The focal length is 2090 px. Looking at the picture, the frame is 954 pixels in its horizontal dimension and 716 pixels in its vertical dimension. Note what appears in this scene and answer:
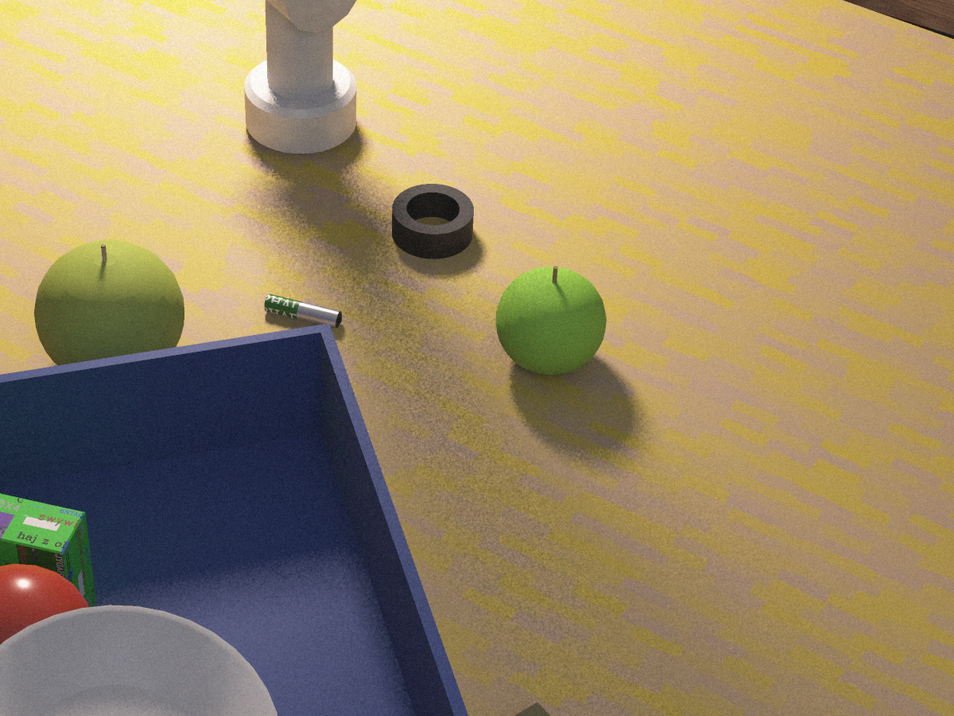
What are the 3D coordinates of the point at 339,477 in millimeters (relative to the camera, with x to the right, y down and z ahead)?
(-72, 63, 1095)

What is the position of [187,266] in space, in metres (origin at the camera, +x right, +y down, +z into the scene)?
(-0.171, -0.054, 1.233)

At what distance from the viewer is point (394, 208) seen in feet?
4.105

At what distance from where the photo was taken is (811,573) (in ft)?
3.516

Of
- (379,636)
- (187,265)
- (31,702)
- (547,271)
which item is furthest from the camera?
(187,265)

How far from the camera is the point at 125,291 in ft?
3.633

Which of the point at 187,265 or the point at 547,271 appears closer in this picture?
the point at 547,271

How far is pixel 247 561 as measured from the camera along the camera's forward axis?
41.64 inches

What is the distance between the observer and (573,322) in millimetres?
1138

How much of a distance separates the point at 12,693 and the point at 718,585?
361 mm

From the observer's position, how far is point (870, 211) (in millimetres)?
1300

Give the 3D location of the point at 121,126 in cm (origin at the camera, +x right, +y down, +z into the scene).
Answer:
(-22.7, -14.8, 133.3)

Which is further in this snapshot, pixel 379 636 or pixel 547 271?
pixel 547 271

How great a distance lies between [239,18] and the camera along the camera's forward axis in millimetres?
1430

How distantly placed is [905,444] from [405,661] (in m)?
0.325

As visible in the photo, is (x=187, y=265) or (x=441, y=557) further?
(x=187, y=265)

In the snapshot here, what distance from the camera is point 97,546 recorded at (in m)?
1.061

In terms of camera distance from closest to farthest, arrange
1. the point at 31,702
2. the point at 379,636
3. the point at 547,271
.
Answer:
the point at 31,702, the point at 379,636, the point at 547,271

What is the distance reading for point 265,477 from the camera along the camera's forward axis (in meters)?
1.102

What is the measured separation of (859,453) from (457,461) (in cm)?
22.0

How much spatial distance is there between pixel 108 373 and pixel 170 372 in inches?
1.26

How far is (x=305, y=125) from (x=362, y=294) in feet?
0.456

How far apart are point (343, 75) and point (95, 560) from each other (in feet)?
1.328
